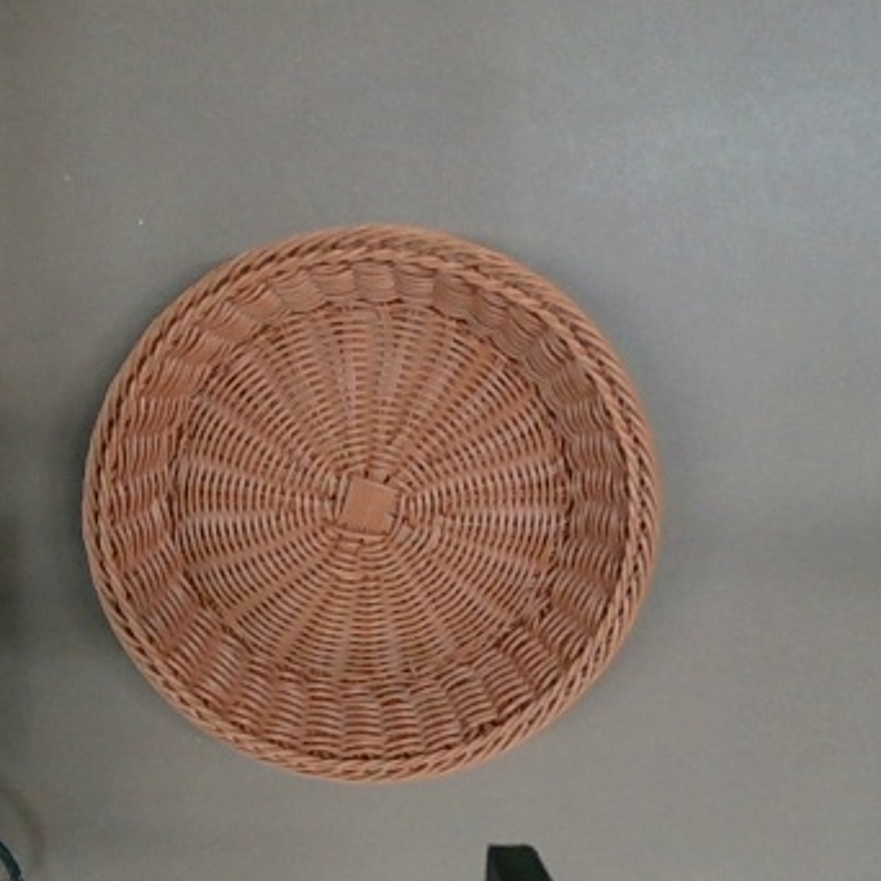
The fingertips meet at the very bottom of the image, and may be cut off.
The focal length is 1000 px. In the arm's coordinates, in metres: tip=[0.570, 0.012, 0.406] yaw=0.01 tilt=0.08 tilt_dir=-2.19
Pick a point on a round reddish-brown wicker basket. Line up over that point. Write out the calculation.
Round reddish-brown wicker basket: pixel (372, 501)
Going straight down, the gripper lands at: (337, 455)
Error right in the image ≈ 0.019 m
Error up in the image ≈ -0.026 m
Image right, in the arm's axes = (cos(yaw), sin(yaw)) = (cos(0.01), sin(0.01)) = (1.000, 0.010)
Image up, in the arm's axes = (-sin(yaw), cos(yaw)) = (-0.010, 1.000)
Move = error right × image right + error up × image up = 0.019 × (1.000, 0.010) + (-0.026) × (-0.010, 1.000) = (0.019, -0.026) m
Target = tip + move = (0.570, 0.012) + (0.019, -0.026) = (0.589, -0.014) m
Length of the move = √(0.019² + (-0.026)²) = 0.032 m
Lined up already (within 0.02 m)? 0.032 ≥ 0.02, so no
